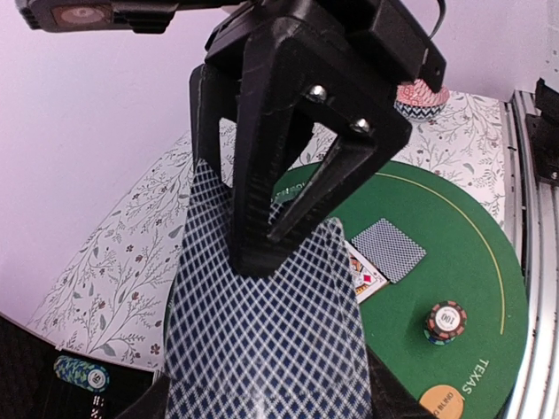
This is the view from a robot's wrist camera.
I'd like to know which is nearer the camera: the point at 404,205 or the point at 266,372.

the point at 266,372

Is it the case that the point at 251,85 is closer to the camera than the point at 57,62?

yes

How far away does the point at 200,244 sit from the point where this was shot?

96 millimeters

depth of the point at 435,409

231 millimeters

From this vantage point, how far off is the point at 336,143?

114 millimeters

